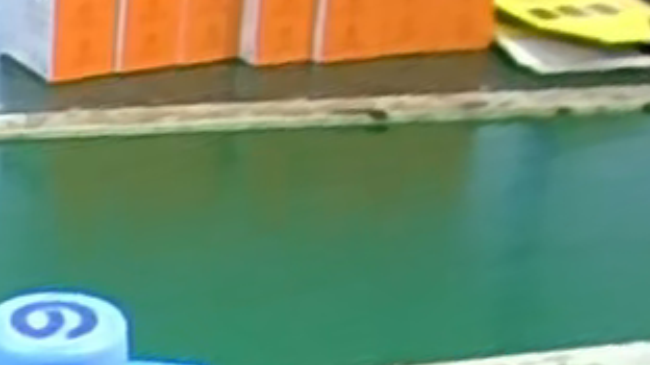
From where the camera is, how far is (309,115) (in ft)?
4.108

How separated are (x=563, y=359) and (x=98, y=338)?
1.896 ft

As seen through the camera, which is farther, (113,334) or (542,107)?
(542,107)

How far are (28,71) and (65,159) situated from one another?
103 millimetres

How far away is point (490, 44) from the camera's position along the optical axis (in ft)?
4.718

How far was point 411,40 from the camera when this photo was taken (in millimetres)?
1400

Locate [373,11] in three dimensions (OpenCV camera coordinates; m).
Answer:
(0.046, -0.161, 1.401)

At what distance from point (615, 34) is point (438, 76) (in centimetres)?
17.4

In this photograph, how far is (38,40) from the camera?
4.116 ft

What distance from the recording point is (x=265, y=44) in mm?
1321

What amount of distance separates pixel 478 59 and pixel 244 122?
12.60 inches

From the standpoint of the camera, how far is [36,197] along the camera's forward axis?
1.355 metres

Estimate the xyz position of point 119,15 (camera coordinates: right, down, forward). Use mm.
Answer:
(-176, -143, 1263)

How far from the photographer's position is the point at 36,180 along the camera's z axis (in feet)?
4.434

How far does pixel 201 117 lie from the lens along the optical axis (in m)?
1.218

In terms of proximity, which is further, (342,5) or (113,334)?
(342,5)

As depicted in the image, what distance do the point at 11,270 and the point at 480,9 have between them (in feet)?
1.628

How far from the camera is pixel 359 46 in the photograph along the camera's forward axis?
4.582 feet

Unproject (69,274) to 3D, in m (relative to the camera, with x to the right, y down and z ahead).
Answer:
(-0.235, 0.085, 1.360)

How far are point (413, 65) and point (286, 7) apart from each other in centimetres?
20.1
